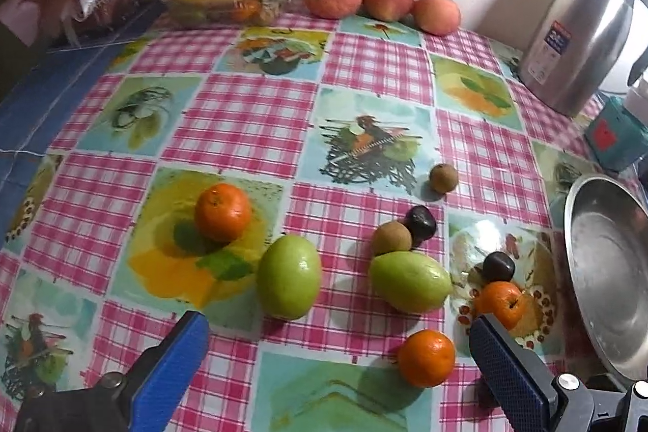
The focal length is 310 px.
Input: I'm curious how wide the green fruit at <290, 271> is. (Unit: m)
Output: About 0.036 metres
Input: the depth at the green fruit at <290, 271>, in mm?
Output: About 169 millimetres
